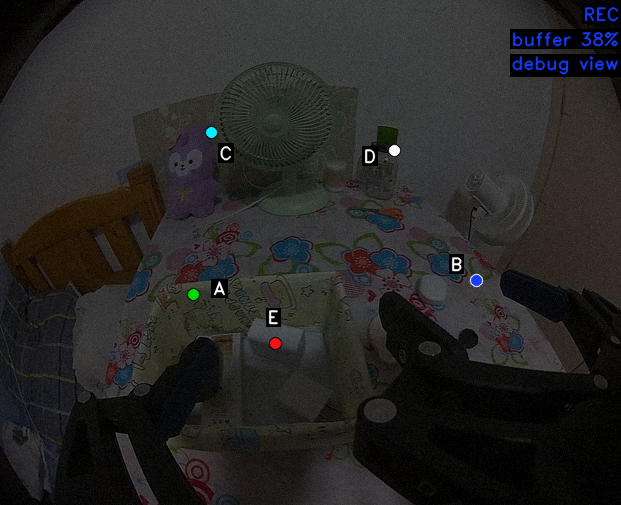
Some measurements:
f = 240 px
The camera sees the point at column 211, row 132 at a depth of 485 millimeters.
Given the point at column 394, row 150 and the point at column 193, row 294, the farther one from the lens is the point at column 394, row 150.
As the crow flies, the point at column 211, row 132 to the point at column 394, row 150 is 451 millimeters.
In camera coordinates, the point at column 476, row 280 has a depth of 368 millimeters.
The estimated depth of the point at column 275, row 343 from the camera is 232 millimeters.
